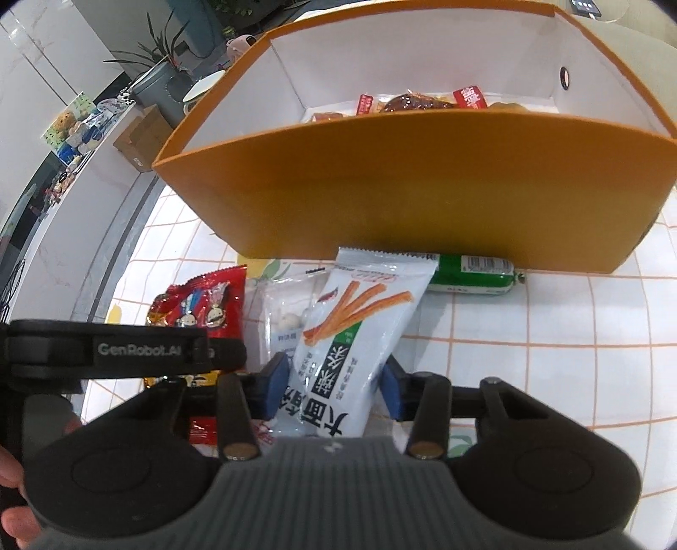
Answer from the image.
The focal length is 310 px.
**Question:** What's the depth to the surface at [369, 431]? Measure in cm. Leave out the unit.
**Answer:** 16.5

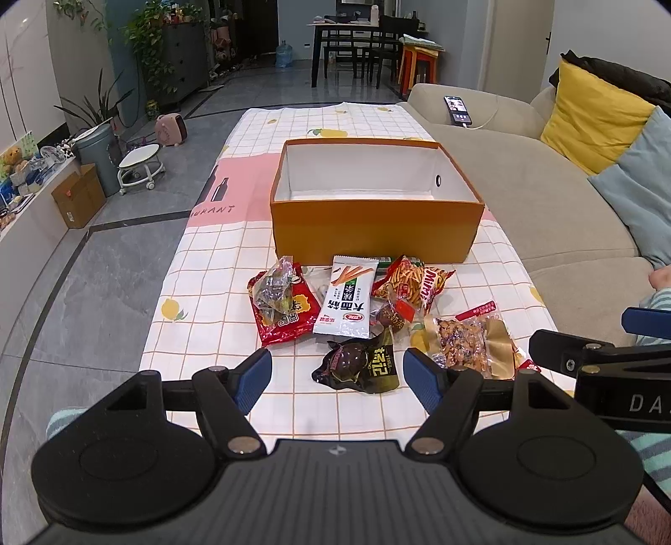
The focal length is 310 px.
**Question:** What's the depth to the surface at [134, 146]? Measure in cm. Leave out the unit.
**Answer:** 183.4

